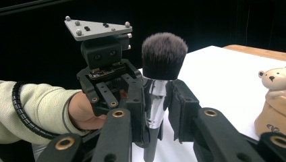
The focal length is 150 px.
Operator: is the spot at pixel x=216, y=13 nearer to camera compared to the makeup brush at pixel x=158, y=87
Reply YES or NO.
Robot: NO
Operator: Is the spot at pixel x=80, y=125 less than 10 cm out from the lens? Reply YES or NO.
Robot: NO
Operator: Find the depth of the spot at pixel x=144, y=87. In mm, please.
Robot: 92 mm
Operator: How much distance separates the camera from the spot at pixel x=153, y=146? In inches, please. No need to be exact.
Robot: 5 in
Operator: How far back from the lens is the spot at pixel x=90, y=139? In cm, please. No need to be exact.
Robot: 7 cm
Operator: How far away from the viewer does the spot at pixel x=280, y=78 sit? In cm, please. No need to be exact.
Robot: 15 cm
